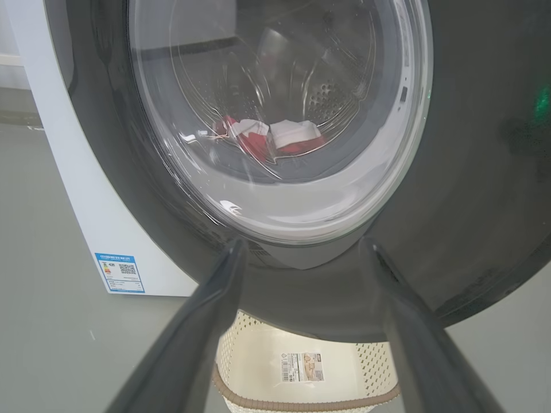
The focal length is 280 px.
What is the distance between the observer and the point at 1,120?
3.525ft

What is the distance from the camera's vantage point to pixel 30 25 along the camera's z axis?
316 millimetres

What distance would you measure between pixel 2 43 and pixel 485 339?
1.656 metres

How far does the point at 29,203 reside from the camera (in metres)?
0.832

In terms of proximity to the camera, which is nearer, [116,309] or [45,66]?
[45,66]

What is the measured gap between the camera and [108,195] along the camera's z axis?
45.3cm

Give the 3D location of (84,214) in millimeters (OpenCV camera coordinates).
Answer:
(-310, 14, 480)

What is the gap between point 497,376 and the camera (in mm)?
524

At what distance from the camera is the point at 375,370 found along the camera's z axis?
470mm

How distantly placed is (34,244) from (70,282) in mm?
178

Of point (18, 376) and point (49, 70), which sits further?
point (18, 376)

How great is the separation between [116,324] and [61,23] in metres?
0.532

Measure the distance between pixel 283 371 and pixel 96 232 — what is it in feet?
1.354

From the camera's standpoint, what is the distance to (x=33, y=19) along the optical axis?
1.026 feet

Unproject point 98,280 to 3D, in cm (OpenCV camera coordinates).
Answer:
(-39.5, 16.6, 66.1)

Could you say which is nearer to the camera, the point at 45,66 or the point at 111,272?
the point at 45,66

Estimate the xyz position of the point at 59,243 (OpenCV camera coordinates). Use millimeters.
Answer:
(-532, 92, 733)

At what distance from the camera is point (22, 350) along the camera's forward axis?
52.9 cm

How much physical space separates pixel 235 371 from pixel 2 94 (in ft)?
4.436

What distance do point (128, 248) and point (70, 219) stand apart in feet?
1.289

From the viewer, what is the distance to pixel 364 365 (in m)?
0.513
